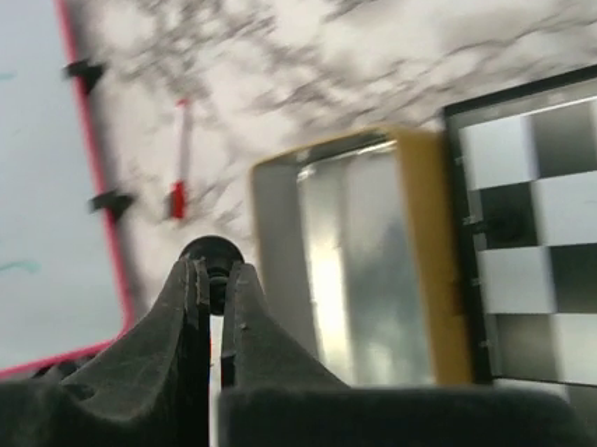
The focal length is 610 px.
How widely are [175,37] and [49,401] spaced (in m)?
0.54

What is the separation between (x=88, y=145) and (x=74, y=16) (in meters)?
0.18

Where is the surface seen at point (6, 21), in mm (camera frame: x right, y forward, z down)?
(-316, 618, -218)

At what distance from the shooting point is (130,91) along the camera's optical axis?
58.7cm

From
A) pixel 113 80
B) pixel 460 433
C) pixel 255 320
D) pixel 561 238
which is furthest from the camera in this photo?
pixel 113 80

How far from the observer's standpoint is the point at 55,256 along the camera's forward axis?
1.878 ft

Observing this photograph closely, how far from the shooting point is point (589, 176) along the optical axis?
0.28 metres

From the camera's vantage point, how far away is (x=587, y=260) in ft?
0.93

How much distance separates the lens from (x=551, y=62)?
306mm

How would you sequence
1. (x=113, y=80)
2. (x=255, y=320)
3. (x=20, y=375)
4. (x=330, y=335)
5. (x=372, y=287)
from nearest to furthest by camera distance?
(x=255, y=320)
(x=372, y=287)
(x=330, y=335)
(x=20, y=375)
(x=113, y=80)

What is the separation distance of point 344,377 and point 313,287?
0.06 meters

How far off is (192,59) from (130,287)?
23.7 cm

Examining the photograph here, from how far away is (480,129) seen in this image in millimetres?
317

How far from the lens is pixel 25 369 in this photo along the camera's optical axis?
0.55 m

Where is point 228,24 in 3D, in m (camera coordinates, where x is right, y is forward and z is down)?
(-0.057, 0.478, -0.160)

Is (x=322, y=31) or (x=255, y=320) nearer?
(x=255, y=320)

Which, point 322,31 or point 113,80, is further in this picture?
point 113,80

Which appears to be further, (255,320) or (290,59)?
(290,59)

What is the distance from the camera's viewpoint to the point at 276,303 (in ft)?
1.29

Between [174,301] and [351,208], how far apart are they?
290mm

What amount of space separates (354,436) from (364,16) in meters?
0.38

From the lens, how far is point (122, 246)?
0.61 m

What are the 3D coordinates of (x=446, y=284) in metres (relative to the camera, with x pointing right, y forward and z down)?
(0.075, 0.322, 0.031)
